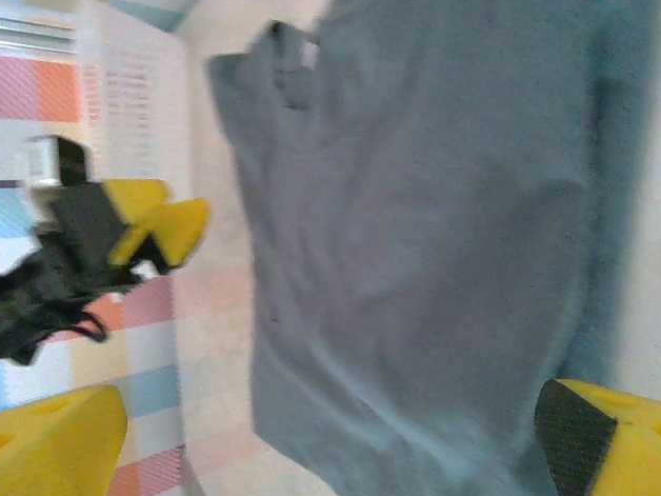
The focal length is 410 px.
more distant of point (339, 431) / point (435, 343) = point (339, 431)
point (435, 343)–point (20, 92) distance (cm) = 70.6
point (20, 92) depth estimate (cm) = 59.4
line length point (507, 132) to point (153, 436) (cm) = 84.1
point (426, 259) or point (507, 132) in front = point (507, 132)
